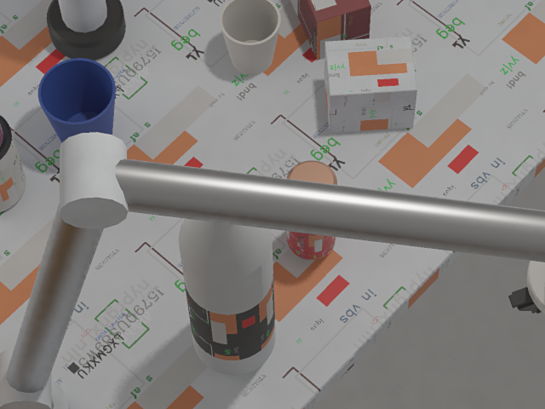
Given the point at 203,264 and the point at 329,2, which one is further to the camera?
the point at 329,2

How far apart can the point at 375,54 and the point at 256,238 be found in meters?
0.379

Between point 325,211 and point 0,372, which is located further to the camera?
point 0,372

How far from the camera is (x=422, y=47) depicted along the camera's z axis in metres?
1.984

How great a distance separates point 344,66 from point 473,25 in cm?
20.5

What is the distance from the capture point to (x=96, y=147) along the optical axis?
1.318m

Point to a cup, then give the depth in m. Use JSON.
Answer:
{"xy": [78, 97], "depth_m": 1.924}

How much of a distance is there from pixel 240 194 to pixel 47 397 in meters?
0.447

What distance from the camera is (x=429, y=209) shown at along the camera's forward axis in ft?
4.364

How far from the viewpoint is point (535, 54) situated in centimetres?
197.7

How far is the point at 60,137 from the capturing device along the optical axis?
1893 millimetres

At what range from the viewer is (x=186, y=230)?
1600 mm

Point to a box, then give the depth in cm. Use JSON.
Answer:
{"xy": [370, 84], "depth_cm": 186.5}

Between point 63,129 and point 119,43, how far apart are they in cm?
17.4

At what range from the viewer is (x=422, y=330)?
274.5cm

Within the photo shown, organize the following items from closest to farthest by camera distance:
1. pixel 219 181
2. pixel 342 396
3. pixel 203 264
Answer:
pixel 219 181, pixel 203 264, pixel 342 396

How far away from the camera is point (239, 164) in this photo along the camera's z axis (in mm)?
1915

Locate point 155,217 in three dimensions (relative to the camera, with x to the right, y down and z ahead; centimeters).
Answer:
(-12.9, 1.5, 188.6)

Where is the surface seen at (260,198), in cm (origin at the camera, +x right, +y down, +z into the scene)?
(-1.0, -0.4, 132.1)
